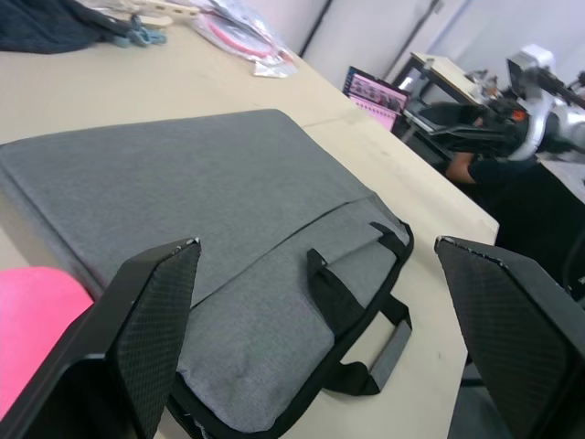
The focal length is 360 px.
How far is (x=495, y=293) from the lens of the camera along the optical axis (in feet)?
0.242

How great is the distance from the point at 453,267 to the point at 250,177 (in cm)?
28.1

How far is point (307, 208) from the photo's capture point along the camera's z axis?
36.3 centimetres

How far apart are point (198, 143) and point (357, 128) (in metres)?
0.481

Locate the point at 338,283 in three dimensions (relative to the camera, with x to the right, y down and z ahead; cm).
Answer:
(3.9, 4.9, 28.9)

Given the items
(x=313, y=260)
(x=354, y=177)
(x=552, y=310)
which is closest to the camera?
(x=552, y=310)

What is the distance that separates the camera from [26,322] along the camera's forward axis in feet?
0.614

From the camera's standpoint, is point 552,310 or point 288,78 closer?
point 552,310

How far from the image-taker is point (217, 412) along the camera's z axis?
7.85 inches

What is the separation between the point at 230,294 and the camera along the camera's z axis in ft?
0.814

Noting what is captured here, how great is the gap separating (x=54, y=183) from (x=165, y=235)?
3.38 inches

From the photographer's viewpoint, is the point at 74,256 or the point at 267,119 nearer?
the point at 74,256

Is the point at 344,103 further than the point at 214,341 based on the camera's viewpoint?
Yes

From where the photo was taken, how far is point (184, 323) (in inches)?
3.61

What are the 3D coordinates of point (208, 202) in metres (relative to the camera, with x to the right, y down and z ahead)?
(-0.068, -0.016, 0.303)

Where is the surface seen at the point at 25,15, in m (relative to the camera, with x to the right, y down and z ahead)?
(-0.303, -0.238, 0.410)

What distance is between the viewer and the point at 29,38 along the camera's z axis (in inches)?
16.24

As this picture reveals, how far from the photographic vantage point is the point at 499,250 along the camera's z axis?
8.1 cm

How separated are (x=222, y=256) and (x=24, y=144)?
0.169 m

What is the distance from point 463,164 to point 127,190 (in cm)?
79.4

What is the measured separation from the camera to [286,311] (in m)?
0.261

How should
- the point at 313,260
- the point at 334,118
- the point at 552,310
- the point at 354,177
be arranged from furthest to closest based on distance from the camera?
the point at 334,118, the point at 354,177, the point at 313,260, the point at 552,310
